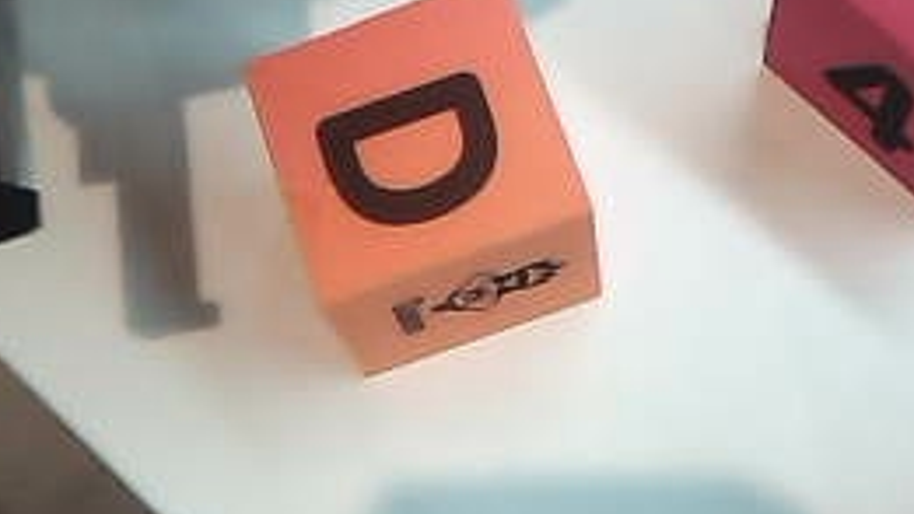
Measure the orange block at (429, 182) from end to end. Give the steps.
Physical size ≈ 6.5 cm
Edges: (369, 18), (484, 333)
Size in pixels = √((484 − 369)² + (333 − 18)²) = 335 px
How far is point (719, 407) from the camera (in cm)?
31.2
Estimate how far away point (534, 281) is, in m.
0.299
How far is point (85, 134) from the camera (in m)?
0.348
